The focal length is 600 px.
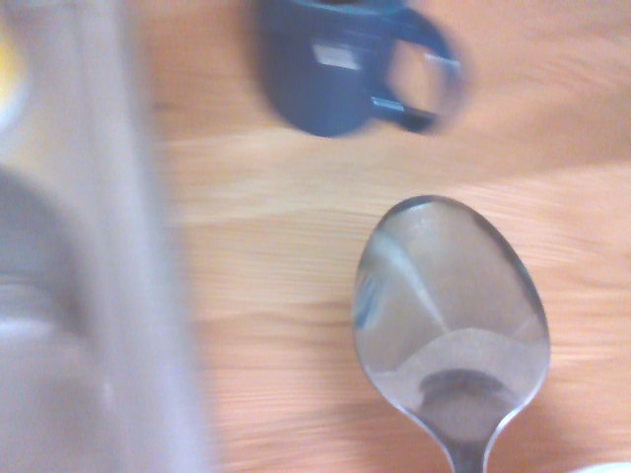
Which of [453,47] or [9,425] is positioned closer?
[9,425]

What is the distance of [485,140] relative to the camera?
1.137 feet

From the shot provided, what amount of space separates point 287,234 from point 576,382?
0.529ft

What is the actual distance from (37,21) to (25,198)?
0.11 metres

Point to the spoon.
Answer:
[452, 314]

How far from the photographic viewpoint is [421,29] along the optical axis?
0.37 meters

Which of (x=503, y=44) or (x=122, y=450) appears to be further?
(x=503, y=44)

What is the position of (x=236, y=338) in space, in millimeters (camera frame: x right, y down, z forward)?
(-38, 51, 283)

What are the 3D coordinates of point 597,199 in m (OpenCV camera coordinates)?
(0.158, -0.018, 0.340)

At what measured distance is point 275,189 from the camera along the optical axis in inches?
12.49

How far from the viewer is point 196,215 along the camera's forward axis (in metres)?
0.30

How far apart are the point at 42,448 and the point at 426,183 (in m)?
0.23

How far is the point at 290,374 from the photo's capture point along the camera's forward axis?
0.919ft

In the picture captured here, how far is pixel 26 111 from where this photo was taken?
0.32 meters

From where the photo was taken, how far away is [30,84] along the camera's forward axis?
0.33 m

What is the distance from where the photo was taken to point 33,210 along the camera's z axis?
0.30m

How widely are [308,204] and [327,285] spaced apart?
4.6 cm

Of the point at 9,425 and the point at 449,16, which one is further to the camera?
the point at 449,16
